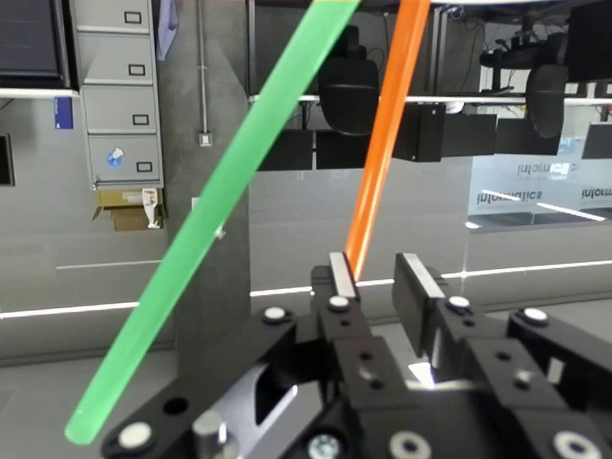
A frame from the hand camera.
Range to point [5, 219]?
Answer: 3.103 metres
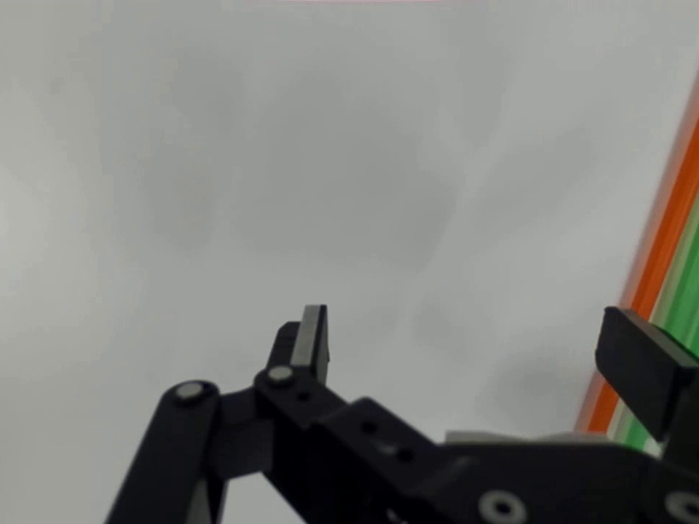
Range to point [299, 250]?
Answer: 0.208 metres
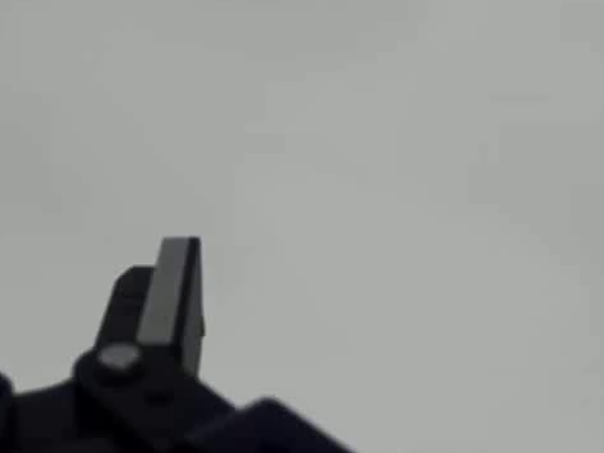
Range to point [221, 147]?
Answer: 0.483 metres
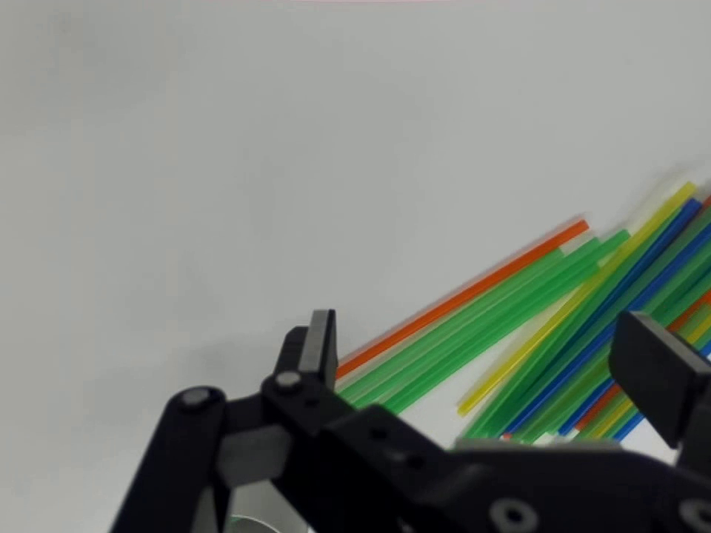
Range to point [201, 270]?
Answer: 0.428 metres
